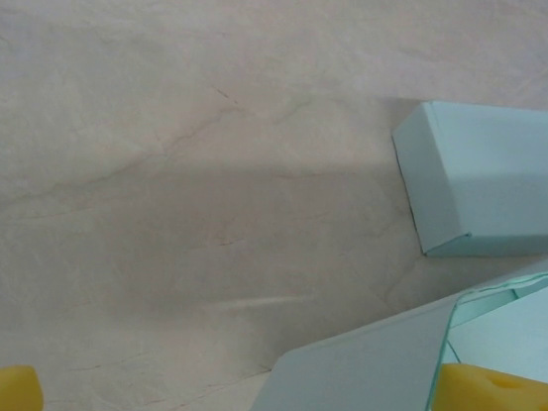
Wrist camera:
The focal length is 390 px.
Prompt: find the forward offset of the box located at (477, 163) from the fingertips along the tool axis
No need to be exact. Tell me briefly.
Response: 19cm from the fingertips.

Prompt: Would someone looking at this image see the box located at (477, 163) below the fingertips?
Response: No.

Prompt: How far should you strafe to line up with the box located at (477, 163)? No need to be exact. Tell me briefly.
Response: 17cm to the right, approximately.

